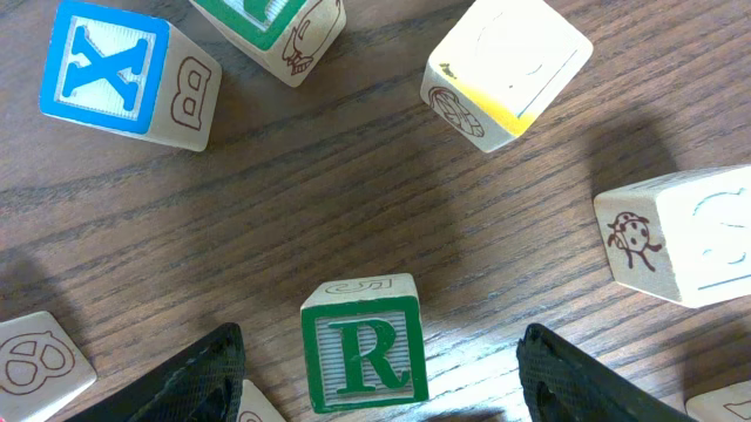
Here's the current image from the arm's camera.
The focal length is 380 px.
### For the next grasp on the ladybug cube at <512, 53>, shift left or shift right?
right

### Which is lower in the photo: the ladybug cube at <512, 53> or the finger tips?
the finger tips

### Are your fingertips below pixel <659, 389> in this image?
no

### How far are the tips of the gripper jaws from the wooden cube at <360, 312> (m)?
0.010 m

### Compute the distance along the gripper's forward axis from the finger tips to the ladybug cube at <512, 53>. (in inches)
1.1 in

